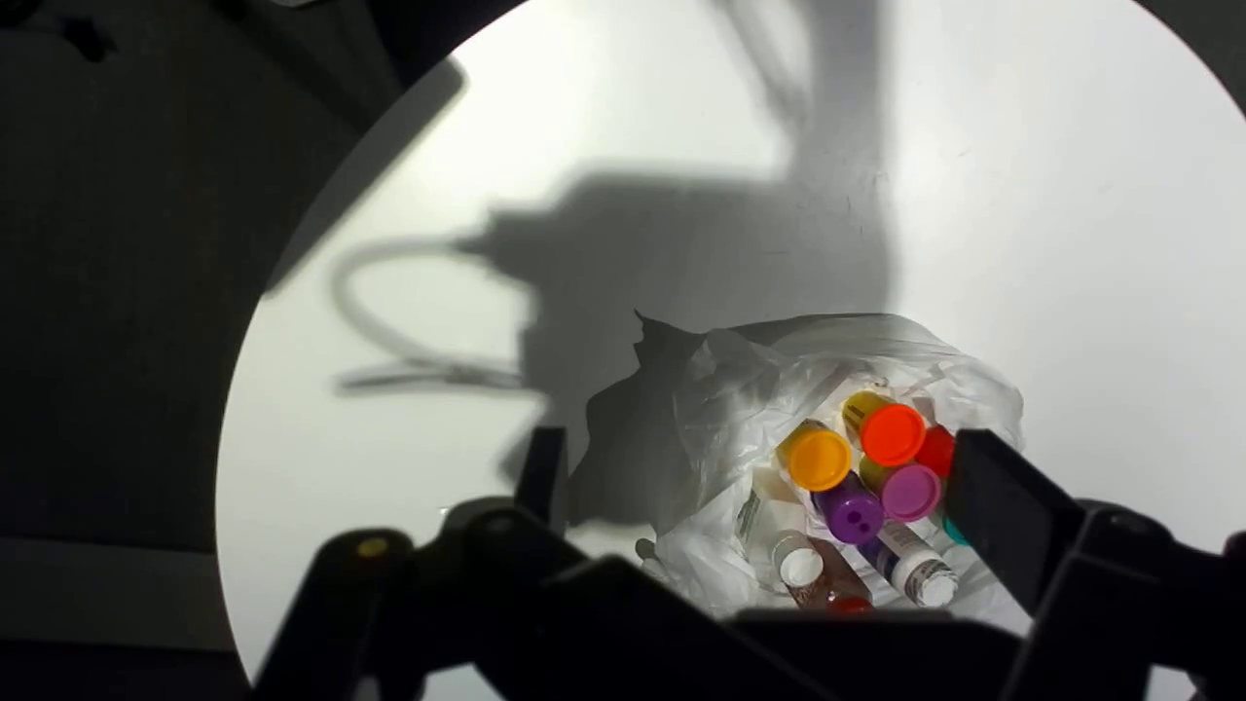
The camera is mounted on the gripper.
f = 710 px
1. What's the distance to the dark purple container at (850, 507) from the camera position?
The dark purple container at (850, 507) appears at a camera distance of 59.5 cm.
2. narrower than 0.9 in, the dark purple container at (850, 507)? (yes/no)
no
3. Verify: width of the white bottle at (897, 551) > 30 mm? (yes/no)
yes
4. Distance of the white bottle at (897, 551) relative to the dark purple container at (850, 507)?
The distance of the dark purple container at (850, 507) from the white bottle at (897, 551) is about 6.7 cm.
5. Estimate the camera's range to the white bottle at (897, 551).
Measured from the camera, the white bottle at (897, 551) is 61.6 cm away.
